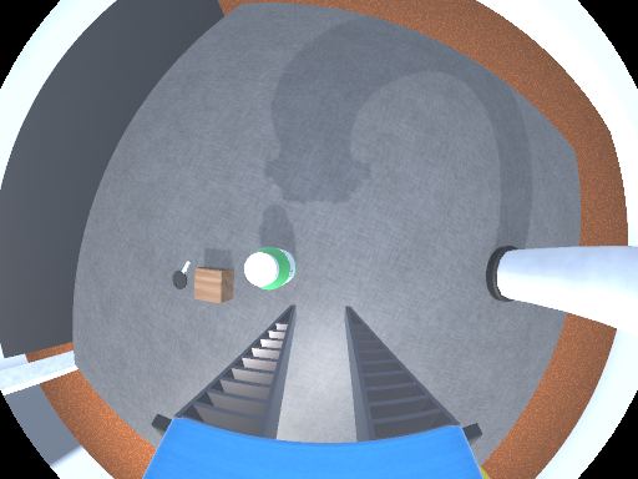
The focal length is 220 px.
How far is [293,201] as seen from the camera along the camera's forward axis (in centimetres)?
28.6

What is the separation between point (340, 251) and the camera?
279mm

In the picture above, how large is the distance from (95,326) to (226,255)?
1.343ft

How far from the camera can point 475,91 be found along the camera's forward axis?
0.30 metres

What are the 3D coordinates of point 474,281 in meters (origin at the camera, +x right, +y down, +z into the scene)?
(0.233, 0.063, 0.269)

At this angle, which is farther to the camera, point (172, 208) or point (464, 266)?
point (172, 208)

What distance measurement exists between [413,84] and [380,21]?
0.24 metres

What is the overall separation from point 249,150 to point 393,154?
21.0 cm

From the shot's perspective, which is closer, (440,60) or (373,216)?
(373,216)

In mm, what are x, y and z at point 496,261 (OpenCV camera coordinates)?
(266, 33, 252)

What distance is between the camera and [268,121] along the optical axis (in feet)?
0.98

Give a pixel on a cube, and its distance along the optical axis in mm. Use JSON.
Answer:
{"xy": [213, 283], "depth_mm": 239}

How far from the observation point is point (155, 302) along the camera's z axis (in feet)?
0.91

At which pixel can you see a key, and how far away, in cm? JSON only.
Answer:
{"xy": [181, 277], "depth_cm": 27.8}

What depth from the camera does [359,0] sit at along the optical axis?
1108mm

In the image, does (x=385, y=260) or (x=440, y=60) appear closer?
(x=385, y=260)

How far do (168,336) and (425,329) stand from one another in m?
0.39

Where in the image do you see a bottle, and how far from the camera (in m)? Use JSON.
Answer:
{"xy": [268, 268], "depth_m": 0.189}

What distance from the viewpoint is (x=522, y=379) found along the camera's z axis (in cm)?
24.2

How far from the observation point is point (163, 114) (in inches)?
12.31
